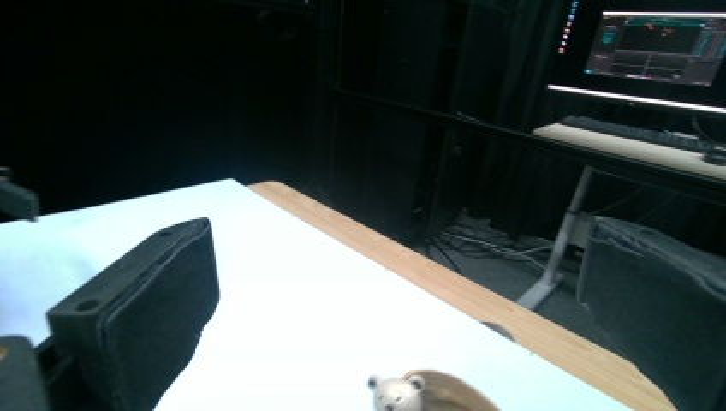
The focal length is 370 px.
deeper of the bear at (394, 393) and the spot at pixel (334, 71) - The spot at pixel (334, 71).
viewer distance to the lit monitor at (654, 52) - 4 ft.
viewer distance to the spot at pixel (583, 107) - 5 ft.
